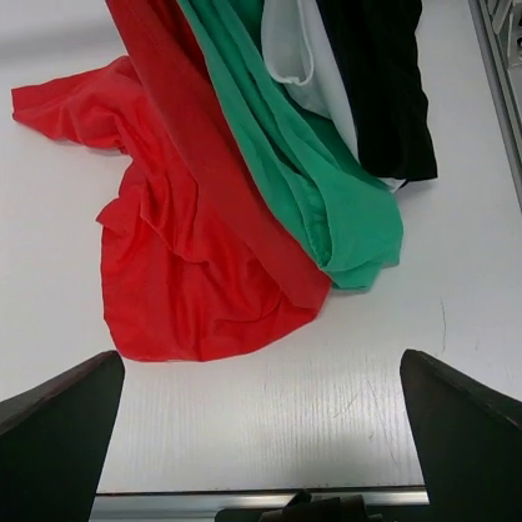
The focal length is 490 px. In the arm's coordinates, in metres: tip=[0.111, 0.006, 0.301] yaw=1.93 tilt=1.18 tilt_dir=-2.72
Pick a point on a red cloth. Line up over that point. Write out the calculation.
Red cloth: at (200, 287)
Where the gripper would land: (316, 420)
Error right in the picture: about -0.101 m
Error up in the picture: about 0.118 m
Picture right, in the arm's axes = (cos(yaw), sin(yaw)) = (cos(1.93), sin(1.93)) = (-0.352, 0.936)
Picture up, in the arm's axes = (-sin(yaw), cos(yaw)) = (-0.936, -0.352)
Move = error right * picture right + error up * picture up = -0.101 * (-0.352, 0.936) + 0.118 * (-0.936, -0.352) = (-0.075, -0.136) m
Target = tip + move = (0.111, 0.006) + (-0.075, -0.136) = (0.036, -0.130) m
Distance to move = sqrt((-0.075)^2 + (-0.136)^2) = 0.155 m
Lined up before the move (within 0.02 m)? 0.155 >= 0.02, so no
